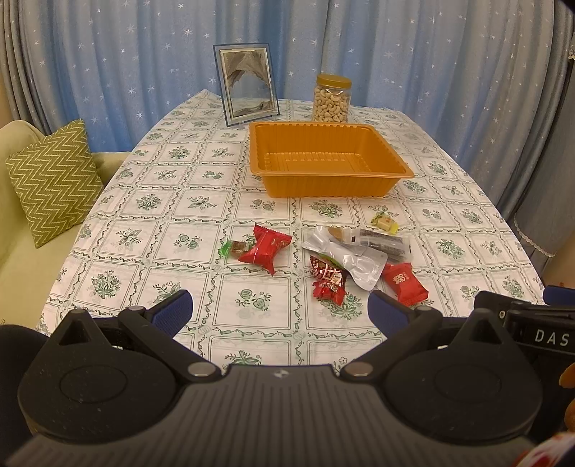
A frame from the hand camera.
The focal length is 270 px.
Q1. How far from the camera would you say the counter seen at (252,298) is (cm)? Roughly is fine. Don't use digits.
A1. thirty centimetres

Q2. Give me the range from the camera to the small yellow sweet seen at (385,221). [cm] Roughly is fine. Don't use digits.
A2. thirty-nine centimetres

Q3. Is the crinkled silver pouch seen at (354,260) set back farther from the camera than point (360,371)? (yes/no)
A3. yes

Q4. need distance the counter seen at (252,298) to the small yellow sweet seen at (385,221)
[cm] Roughly is fine. Don't use digits.
A4. twenty-three centimetres

Q5. How far does the camera sit from point (212,299) (cm)? Roughly is fine. Don't use digits.
A5. thirty centimetres

Q6. Compute the depth of point (215,160) in camera coordinates. [cm] Roughly is fine. Don't use digits.
A6. fifty-three centimetres

